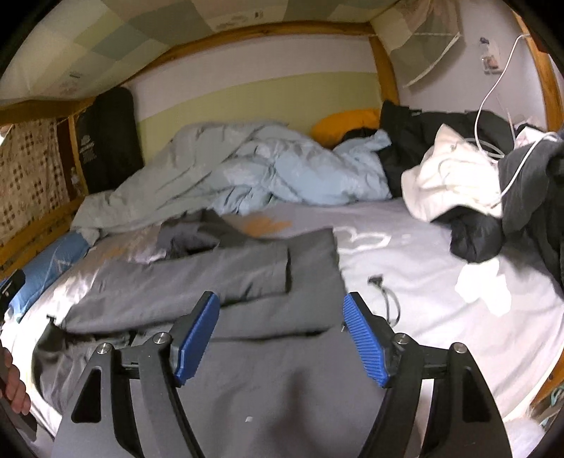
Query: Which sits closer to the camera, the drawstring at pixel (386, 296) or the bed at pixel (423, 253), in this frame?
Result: the drawstring
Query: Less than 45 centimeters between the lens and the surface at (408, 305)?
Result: yes
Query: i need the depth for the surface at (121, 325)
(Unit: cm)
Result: about 26.3 centimeters
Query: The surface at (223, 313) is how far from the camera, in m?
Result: about 0.282 meters
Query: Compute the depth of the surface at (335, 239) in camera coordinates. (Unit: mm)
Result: about 435 millimeters
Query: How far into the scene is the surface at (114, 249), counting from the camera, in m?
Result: about 0.651 meters
